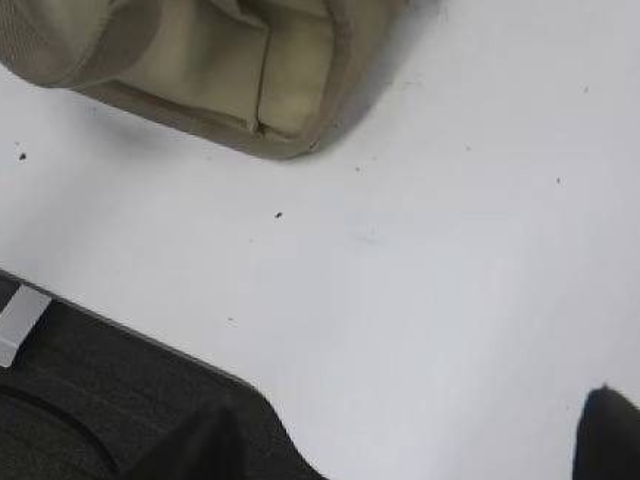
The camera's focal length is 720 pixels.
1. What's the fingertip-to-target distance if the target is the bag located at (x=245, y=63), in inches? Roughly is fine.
10 in.
